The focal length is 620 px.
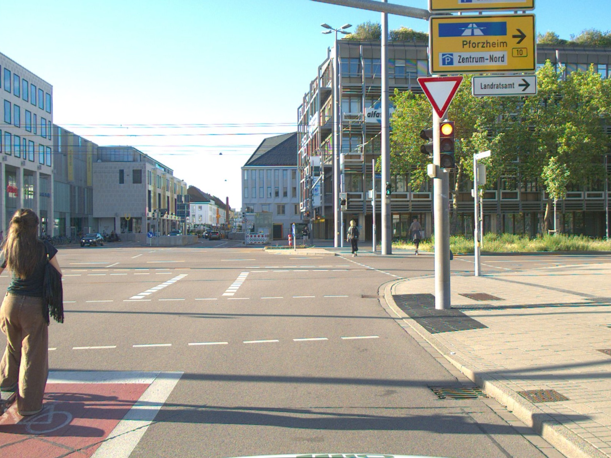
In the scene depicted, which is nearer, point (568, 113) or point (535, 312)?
point (535, 312)

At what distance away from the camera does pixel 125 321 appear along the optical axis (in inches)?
383

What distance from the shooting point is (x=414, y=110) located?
56.5m

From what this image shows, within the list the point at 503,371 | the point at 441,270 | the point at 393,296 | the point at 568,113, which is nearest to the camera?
the point at 503,371

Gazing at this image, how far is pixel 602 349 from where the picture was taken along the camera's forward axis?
23.6ft

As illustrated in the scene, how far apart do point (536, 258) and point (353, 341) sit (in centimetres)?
2074

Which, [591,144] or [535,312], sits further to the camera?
[591,144]

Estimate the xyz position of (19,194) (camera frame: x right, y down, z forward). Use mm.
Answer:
(-34949, -3969, 75724)

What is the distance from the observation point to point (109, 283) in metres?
16.6

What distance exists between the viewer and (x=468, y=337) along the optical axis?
330 inches

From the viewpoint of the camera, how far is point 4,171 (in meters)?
71.2

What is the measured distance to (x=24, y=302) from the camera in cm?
491

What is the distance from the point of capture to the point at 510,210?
222 feet

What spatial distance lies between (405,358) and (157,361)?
2.84m

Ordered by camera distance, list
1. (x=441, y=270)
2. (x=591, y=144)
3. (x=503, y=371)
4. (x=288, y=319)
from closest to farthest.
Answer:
(x=503, y=371), (x=288, y=319), (x=441, y=270), (x=591, y=144)

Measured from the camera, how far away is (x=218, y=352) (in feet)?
24.5

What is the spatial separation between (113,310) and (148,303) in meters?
1.18

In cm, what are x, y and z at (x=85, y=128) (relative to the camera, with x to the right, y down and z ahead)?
(-1179, -517, 3320)

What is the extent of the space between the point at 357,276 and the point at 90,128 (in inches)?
823

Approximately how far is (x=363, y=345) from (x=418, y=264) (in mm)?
16086

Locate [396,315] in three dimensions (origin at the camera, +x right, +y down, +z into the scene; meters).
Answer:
(1.59, 1.43, 10.72)

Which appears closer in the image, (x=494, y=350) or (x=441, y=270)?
(x=494, y=350)

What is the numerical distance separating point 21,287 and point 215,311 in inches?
241
